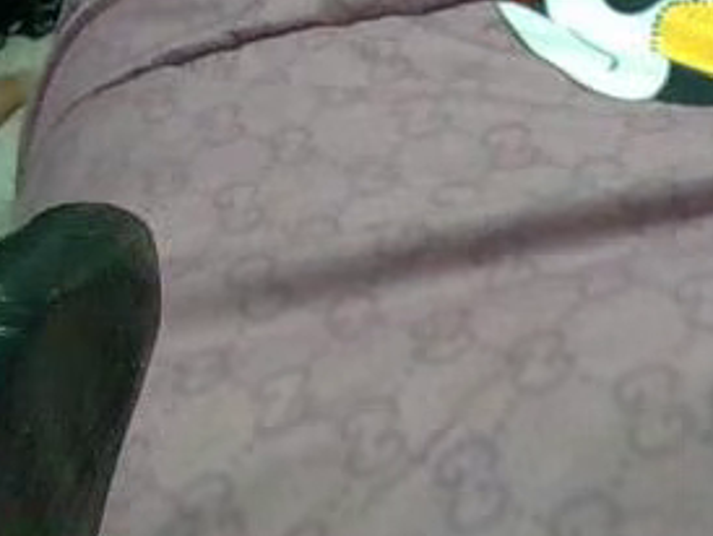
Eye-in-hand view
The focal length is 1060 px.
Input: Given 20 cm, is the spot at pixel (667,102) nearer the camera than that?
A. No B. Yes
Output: A. No
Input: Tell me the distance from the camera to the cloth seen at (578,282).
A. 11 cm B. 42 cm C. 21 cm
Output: C. 21 cm
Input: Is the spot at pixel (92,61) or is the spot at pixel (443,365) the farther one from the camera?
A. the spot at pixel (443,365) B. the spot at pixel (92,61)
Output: B. the spot at pixel (92,61)
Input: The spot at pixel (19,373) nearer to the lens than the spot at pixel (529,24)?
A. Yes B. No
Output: A. Yes
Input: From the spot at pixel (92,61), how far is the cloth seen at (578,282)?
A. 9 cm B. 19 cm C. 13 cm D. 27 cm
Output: B. 19 cm
